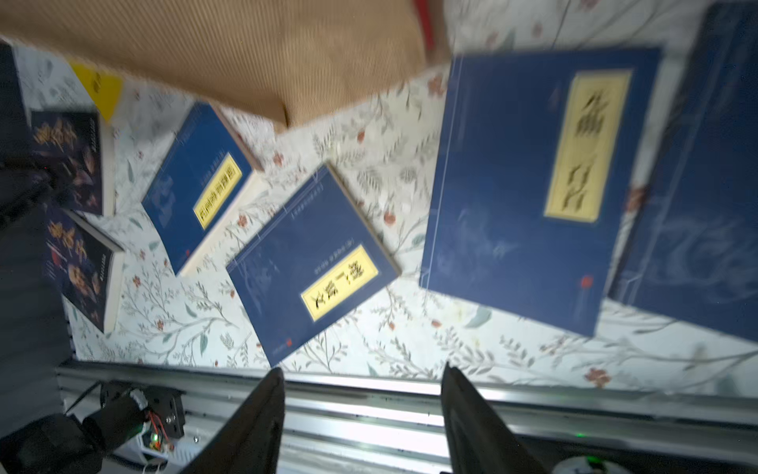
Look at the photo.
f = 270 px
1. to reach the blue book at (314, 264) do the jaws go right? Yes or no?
no
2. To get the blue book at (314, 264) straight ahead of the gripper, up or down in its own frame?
down
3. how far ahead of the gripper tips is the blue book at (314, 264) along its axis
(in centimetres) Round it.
~18 cm
